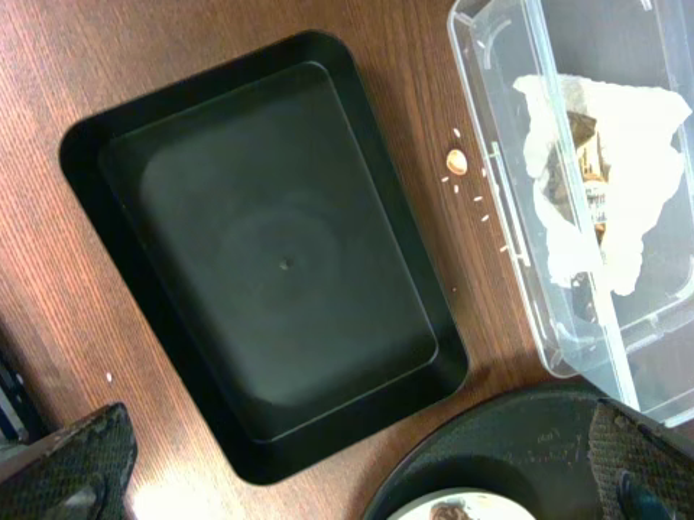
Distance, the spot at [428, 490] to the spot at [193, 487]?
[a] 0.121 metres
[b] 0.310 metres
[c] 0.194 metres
c

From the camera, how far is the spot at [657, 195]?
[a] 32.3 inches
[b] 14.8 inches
b

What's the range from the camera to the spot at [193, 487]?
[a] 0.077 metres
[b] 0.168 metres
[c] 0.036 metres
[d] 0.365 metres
d

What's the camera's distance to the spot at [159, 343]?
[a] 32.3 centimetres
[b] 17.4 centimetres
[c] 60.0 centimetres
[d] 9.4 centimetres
a

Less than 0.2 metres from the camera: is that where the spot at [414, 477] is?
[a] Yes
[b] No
b

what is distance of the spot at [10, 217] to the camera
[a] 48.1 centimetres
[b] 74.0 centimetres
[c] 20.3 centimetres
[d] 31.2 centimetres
d

